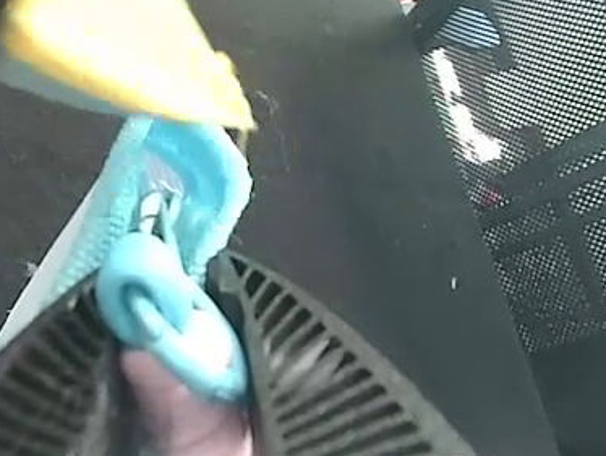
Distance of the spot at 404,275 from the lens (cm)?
44.6cm

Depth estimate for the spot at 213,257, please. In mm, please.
132mm

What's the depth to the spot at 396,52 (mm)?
524mm

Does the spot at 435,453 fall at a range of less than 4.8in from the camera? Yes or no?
yes

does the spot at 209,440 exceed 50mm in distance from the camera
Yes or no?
yes

